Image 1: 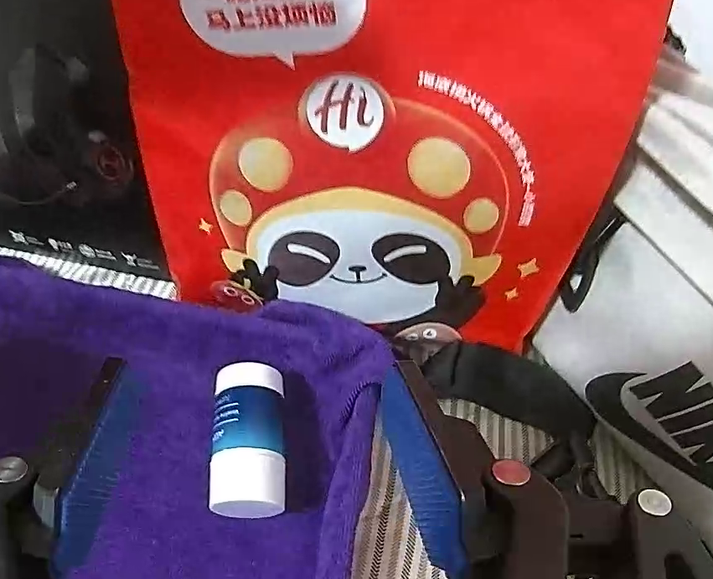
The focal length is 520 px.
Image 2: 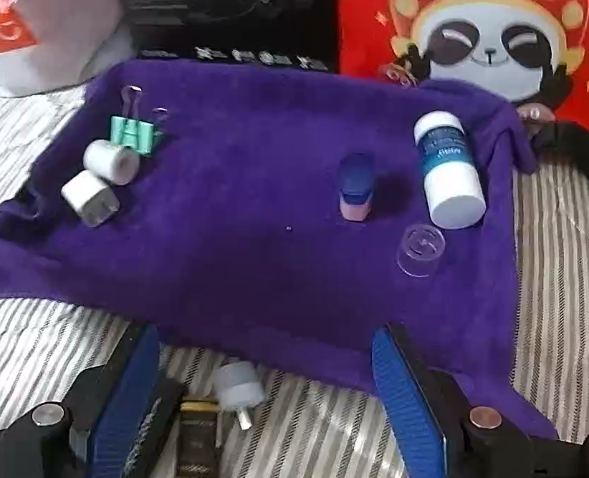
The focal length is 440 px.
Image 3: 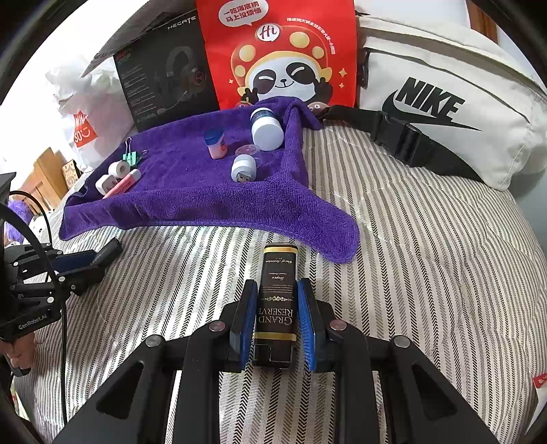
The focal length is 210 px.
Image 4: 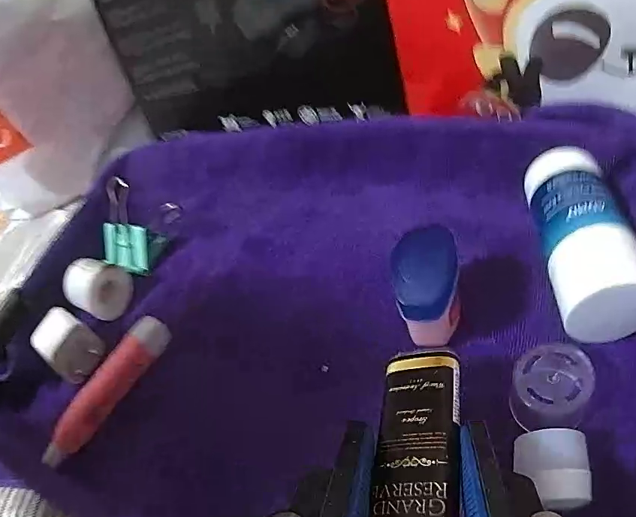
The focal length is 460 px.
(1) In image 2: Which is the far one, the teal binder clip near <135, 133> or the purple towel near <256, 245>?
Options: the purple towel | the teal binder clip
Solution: the teal binder clip
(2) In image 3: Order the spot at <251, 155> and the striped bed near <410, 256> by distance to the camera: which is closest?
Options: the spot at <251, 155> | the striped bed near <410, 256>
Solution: the striped bed near <410, 256>
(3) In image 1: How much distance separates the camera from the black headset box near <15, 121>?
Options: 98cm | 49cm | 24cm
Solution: 24cm
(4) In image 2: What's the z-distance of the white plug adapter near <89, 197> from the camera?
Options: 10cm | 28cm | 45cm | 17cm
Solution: 28cm
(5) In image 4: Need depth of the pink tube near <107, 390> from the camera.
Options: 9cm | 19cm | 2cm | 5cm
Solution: 19cm
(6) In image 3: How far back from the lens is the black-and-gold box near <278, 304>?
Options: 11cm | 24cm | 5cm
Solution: 11cm
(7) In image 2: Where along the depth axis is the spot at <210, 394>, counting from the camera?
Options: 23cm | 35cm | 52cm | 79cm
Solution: 23cm
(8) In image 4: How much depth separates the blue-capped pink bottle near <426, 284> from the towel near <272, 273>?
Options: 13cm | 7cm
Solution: 7cm
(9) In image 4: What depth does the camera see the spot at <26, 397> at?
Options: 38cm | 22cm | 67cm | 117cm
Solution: 22cm
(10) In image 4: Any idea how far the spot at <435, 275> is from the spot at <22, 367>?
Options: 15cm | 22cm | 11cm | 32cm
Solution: 22cm
